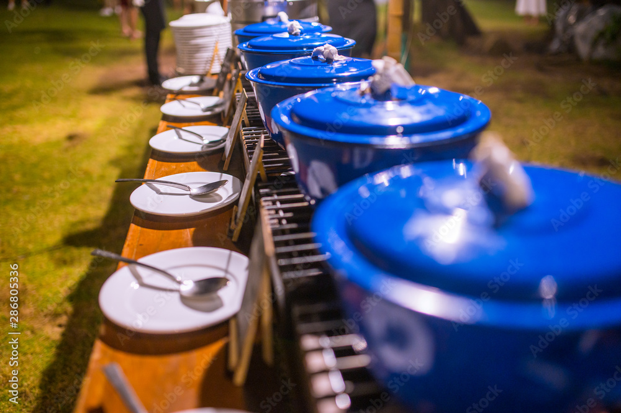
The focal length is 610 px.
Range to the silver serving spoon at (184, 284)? about 97.7 centimeters
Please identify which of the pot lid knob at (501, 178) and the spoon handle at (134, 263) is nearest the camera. the pot lid knob
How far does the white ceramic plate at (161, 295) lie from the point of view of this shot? about 97.1 centimeters
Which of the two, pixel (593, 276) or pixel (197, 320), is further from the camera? pixel (197, 320)
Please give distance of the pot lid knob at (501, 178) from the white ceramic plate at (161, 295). about 56.2 centimeters
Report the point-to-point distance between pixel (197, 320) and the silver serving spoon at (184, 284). about 8.5 centimeters
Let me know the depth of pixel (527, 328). about 58.4 centimeters
